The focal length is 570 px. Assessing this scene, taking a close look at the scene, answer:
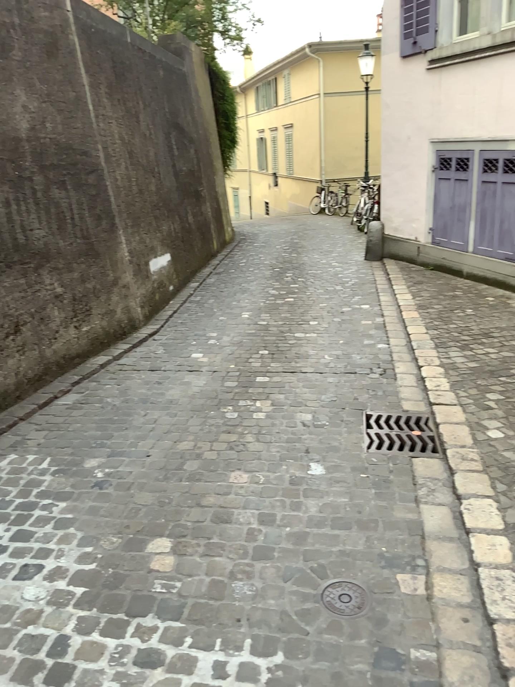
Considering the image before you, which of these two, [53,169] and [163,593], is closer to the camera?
[163,593]

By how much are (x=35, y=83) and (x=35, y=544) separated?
321 cm

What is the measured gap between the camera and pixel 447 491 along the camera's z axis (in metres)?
2.55

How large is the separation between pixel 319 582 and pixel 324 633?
0.23 meters

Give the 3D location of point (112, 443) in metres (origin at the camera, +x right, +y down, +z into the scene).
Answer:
(-0.80, 0.55, 3.12)

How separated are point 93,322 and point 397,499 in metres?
2.94

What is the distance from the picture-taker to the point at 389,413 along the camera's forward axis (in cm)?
335

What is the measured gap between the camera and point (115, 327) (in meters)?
4.86

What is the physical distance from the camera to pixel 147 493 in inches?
103

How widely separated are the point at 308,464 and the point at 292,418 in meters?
0.54

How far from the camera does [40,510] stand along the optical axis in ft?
8.25

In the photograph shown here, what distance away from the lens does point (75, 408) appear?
361 cm

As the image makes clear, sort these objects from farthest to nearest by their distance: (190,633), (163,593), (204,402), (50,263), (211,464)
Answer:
(50,263) → (204,402) → (211,464) → (163,593) → (190,633)

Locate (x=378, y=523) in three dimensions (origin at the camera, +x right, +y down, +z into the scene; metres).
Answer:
(0.49, 0.75, 2.36)

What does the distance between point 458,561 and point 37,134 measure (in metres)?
3.72

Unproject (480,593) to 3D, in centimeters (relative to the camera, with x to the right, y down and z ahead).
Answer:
(75, 85, 193)

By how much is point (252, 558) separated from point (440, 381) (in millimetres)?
2054

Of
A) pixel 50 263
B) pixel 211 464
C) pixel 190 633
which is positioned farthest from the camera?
pixel 50 263

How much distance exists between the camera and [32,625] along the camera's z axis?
1888mm

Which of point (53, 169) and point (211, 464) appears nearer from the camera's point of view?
point (211, 464)

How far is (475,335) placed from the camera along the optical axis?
4.66 m

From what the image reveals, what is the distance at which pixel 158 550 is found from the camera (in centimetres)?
223

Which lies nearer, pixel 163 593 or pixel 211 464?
pixel 163 593
